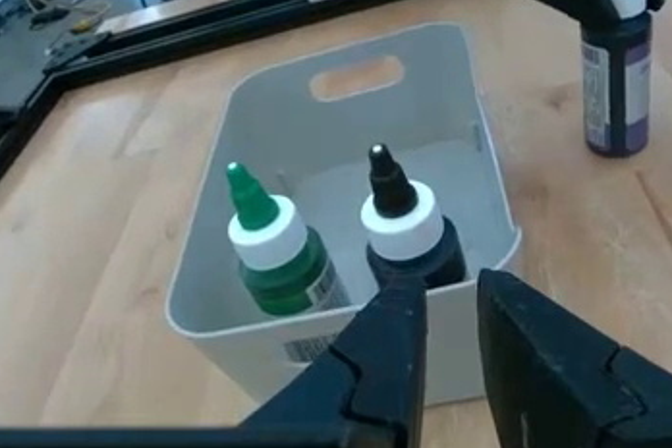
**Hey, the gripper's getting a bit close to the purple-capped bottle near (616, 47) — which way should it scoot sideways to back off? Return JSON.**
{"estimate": "left"}

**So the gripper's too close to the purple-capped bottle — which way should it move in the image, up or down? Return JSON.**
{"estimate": "down"}

